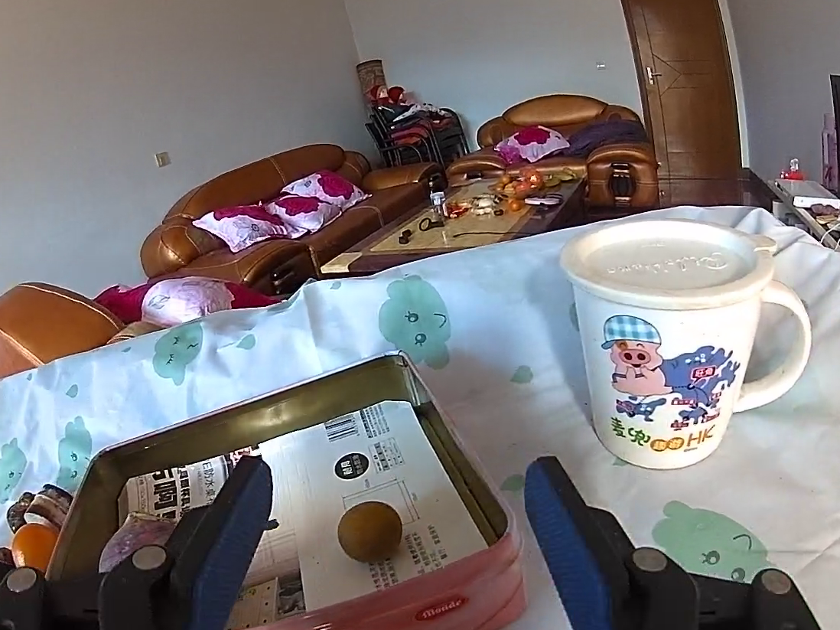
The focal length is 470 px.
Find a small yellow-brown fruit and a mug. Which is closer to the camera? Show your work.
Small yellow-brown fruit: at (371, 527), depth ≈ 18.6 cm
Mug: at (668, 295), depth ≈ 14.4 cm
Compare the depths: 14.4 < 18.6
Answer: mug
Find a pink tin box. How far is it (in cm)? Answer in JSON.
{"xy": [430, 613], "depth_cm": 13.1}
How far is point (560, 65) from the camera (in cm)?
342.8
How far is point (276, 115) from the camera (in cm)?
330.4
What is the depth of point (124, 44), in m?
2.150
